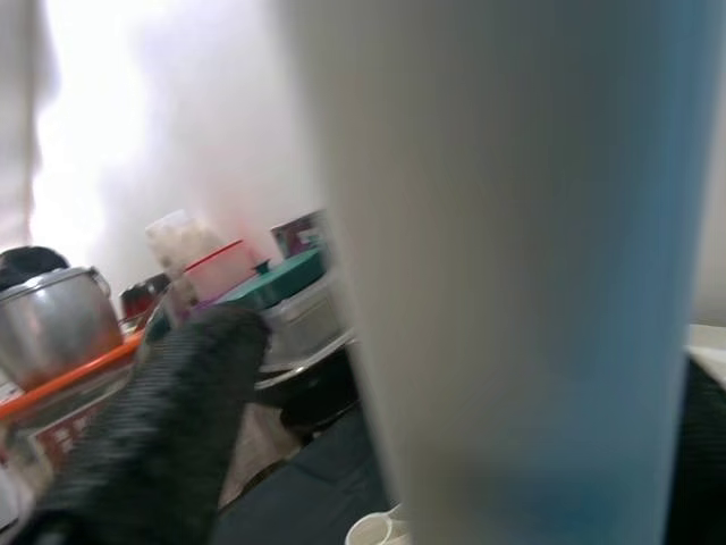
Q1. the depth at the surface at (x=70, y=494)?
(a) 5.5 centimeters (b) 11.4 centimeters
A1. a

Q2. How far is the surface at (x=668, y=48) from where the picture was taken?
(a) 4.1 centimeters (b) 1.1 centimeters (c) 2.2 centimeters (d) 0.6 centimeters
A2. a

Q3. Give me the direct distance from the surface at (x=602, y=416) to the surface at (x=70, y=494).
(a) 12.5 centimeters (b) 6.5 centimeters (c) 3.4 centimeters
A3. b

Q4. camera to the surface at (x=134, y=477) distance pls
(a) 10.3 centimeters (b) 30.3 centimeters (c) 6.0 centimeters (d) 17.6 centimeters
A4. c

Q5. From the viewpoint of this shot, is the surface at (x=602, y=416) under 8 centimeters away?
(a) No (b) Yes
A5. b

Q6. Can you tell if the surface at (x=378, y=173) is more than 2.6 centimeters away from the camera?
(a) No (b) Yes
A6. b

